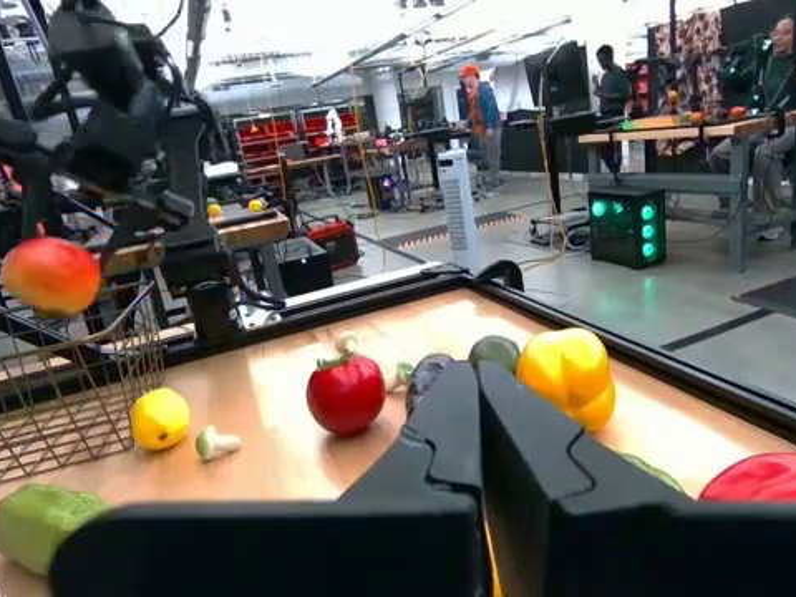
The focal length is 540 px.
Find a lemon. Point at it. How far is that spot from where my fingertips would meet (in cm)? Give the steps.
Where the fingertips would meet: at (469, 392), depth: about 10.9 cm
Lemon: at (160, 408), depth: about 49.6 cm
Forward = object depth - fingertip depth = 49.6 - 10.9 = 38.7 cm
Right of the fingertips: about -24.8 cm
Down from the fingertips: about 8.2 cm
Straight-line distance = sqrt(forward^2 + right^2 + down^2) = sqrt(38.7^2 + (-24.8)^2 + 8.2^2) = 46.7 cm
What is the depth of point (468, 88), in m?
5.078
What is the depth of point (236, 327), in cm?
75.2
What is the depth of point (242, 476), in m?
0.436
